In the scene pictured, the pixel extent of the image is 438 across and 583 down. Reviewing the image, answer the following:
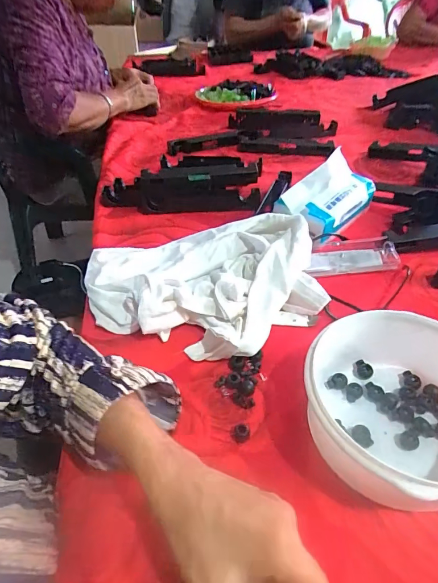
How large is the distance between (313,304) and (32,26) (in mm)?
757

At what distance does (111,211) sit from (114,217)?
0.018m

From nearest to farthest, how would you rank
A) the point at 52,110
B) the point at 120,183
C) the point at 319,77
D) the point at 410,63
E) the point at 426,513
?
the point at 426,513
the point at 120,183
the point at 52,110
the point at 319,77
the point at 410,63

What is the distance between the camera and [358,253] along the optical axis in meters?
0.520

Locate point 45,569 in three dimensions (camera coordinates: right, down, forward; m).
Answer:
(-0.114, 0.182, 0.243)

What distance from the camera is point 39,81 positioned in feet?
2.314

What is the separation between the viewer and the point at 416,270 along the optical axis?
1.655 feet

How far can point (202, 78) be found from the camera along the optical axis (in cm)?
112.6

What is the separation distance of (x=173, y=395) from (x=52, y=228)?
1187 mm

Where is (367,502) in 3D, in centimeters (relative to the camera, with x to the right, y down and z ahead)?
(12.0, 17.1, 30.1)

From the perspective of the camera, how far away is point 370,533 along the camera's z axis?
286 millimetres

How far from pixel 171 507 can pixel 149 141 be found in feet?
2.629

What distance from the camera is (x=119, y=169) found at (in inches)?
30.09

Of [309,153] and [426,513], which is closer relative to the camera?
[426,513]

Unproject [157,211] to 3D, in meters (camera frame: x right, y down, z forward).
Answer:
(-0.103, -0.136, 0.630)

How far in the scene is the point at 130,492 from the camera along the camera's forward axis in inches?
11.96

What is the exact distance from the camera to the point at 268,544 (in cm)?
21.4

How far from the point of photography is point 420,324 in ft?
1.124

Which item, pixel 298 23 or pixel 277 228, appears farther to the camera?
pixel 298 23

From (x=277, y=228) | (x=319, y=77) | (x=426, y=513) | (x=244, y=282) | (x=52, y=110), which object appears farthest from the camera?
(x=319, y=77)

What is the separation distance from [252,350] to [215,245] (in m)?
0.168

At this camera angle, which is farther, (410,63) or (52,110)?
(410,63)

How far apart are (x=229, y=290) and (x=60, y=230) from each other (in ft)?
3.692
